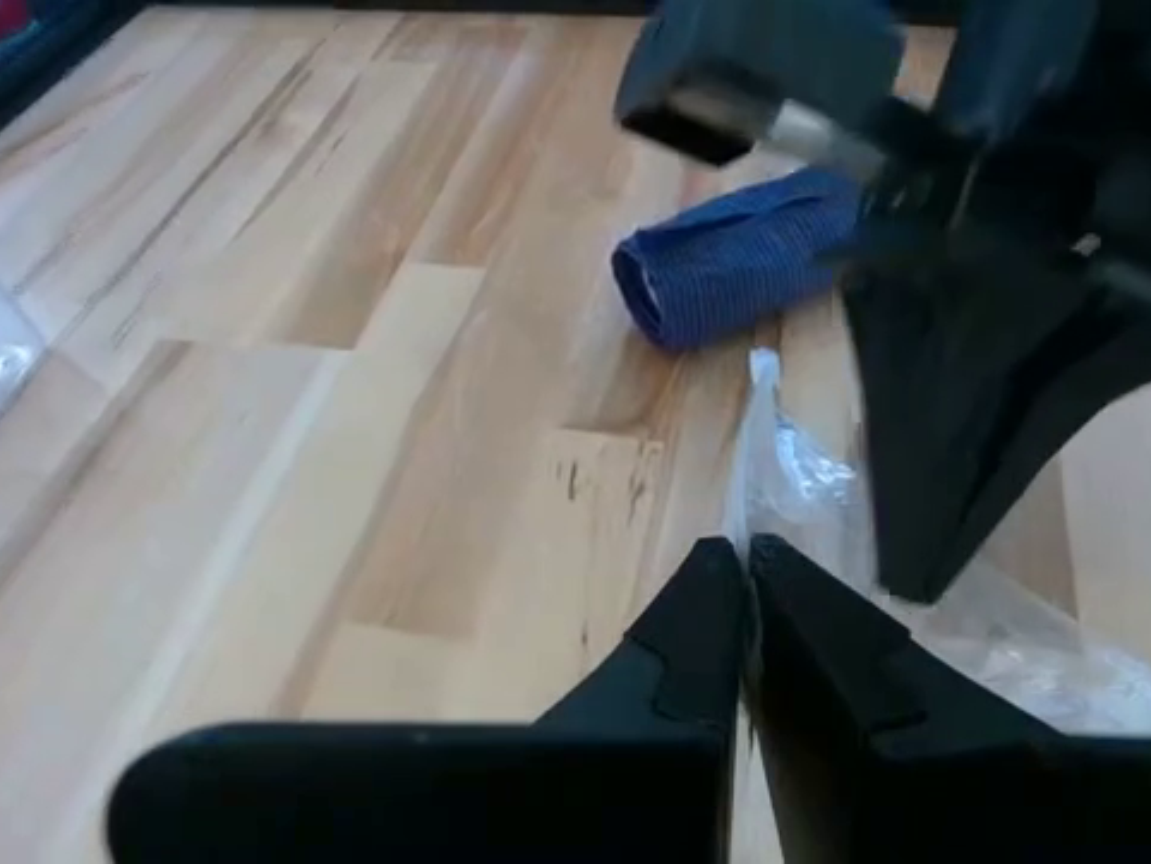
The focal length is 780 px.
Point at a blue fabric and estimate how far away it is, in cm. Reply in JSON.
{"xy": [718, 267], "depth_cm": 27.2}
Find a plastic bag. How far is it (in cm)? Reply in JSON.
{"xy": [993, 632], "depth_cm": 22.3}
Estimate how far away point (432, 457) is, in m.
0.277
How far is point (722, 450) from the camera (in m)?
0.271
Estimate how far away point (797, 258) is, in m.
0.284
